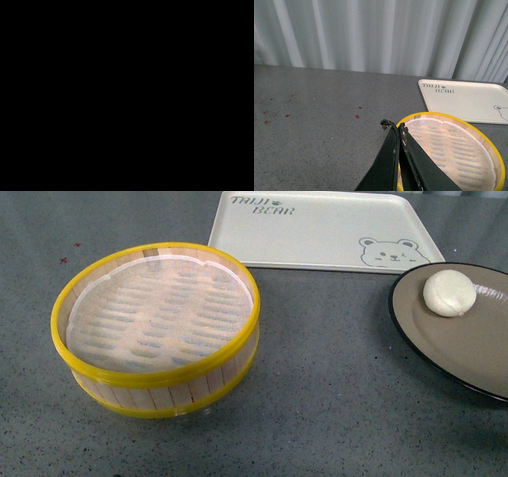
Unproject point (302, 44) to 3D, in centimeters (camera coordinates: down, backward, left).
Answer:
(-24.1, -71.7, 35.4)

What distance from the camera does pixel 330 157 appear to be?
351 millimetres

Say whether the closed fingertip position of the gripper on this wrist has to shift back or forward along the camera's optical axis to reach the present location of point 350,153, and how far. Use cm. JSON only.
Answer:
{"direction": "forward", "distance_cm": 26.0}

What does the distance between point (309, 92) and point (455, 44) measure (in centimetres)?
60.9

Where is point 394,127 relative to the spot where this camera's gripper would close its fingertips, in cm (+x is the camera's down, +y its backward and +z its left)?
(-0.4, 0.7, 0.1)

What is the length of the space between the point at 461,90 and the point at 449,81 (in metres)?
0.070

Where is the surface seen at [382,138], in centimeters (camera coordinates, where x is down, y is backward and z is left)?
(10.4, -40.6, -0.4)

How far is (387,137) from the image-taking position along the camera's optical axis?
85mm

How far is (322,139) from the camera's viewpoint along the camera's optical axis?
0.394 meters

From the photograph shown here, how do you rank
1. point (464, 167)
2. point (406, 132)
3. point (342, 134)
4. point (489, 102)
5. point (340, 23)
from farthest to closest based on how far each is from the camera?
point (340, 23) → point (489, 102) → point (342, 134) → point (464, 167) → point (406, 132)

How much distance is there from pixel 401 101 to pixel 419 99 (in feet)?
0.234

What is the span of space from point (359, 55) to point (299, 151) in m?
0.479

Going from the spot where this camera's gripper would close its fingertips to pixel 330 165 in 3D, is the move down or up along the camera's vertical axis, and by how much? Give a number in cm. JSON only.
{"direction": "down", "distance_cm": 12.2}

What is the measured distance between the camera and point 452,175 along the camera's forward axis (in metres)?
0.306

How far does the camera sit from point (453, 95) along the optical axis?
61.7cm

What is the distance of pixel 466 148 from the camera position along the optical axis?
0.364 meters

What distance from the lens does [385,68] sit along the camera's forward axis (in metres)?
0.743

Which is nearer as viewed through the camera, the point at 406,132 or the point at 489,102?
the point at 406,132

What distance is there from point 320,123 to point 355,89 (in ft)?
0.710

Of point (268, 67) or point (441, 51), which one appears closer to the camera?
point (441, 51)

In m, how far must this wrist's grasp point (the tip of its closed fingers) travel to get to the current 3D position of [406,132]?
0.013

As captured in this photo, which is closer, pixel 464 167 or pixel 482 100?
pixel 464 167

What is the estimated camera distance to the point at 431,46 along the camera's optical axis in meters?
0.685

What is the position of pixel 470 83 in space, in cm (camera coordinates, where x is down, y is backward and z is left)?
(-6.4, -70.2, -40.2)

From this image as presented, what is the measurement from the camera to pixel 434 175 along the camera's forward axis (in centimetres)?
6.2

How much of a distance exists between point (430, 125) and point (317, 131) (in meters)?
0.298

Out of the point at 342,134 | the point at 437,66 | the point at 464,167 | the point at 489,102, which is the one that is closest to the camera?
the point at 464,167
